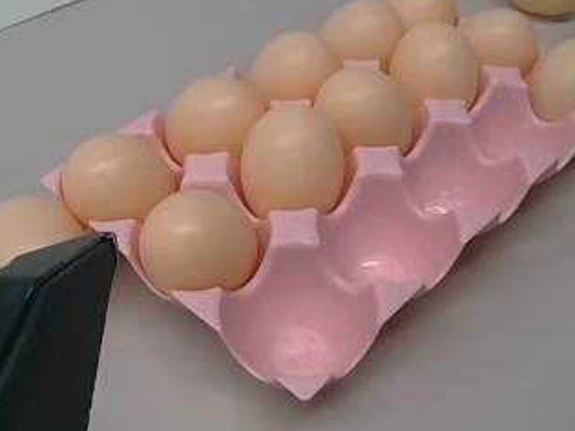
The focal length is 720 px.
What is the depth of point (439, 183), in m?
0.28
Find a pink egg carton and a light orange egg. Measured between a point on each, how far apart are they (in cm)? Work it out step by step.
Pink egg carton: at (340, 271), depth ≈ 24.4 cm
Light orange egg: at (433, 64), depth ≈ 30.0 cm
Offset in the image plane ≈ 9.3 cm
Depth offset = 30.0 - 24.4 = 5.6 cm
Distance = sqrt(offset in the image plane^2 + depth offset^2) = sqrt(9.3^2 + 5.6^2) = 10.9 cm
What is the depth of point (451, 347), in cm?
24.6
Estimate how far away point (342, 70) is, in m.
0.28
